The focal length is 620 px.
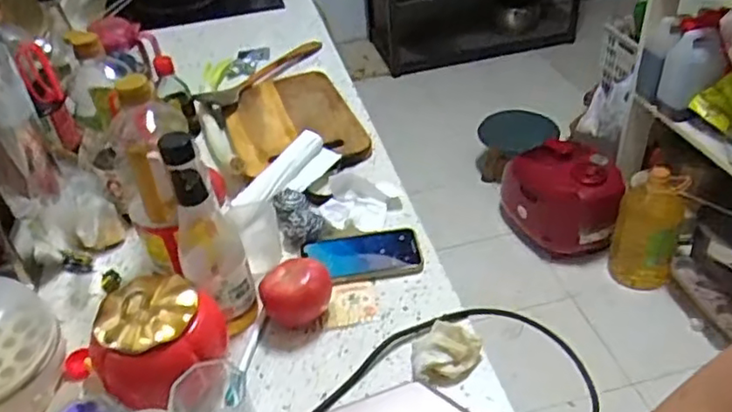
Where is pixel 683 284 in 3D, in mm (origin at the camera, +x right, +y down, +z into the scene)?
(877, 218, 1710)

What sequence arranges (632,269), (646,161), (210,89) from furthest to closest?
(646,161), (632,269), (210,89)

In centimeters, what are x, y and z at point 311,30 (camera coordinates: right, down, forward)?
(-12.5, -40.1, 141.7)

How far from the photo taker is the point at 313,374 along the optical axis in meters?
0.650

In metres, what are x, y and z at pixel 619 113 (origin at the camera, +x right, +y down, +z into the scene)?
(0.839, -0.307, 2.047)

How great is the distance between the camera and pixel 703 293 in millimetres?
1641

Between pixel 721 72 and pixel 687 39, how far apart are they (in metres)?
0.138

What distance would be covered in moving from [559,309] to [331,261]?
115.7cm

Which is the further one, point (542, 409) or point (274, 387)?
point (542, 409)

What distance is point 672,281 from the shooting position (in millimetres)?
1779

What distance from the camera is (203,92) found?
1.144m

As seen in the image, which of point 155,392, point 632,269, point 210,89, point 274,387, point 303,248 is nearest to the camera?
point 155,392

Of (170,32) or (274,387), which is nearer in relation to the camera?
(274,387)

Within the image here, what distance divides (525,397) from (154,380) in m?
1.111

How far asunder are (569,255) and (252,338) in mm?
1410

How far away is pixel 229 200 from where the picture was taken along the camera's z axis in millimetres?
883

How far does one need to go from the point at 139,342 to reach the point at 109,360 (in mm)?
33

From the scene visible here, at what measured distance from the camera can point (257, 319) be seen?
694 mm

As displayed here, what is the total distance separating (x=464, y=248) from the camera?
1895mm

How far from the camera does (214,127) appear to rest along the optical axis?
1.047 metres

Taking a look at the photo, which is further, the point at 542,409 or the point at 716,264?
the point at 716,264

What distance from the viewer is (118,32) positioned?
1.048 metres

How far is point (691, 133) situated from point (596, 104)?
44.7cm
